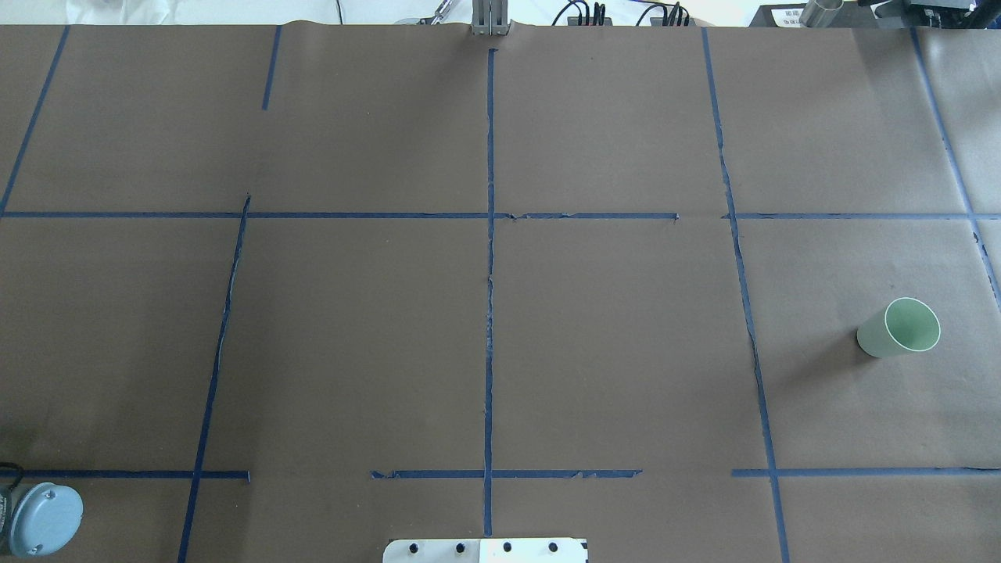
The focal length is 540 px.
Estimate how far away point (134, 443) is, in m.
0.766
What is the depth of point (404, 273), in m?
0.861
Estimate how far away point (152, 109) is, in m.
0.970
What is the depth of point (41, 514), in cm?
59.6
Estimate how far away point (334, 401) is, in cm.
79.1
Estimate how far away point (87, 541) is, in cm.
71.7
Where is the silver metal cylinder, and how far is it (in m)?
(816, 13), 1.076 m
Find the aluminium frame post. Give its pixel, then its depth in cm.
(489, 17), 98.9 cm
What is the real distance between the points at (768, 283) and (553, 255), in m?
0.343
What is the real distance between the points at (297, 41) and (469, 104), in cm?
35.1
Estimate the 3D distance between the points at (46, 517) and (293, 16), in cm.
102.7
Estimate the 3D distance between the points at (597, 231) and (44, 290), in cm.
88.0
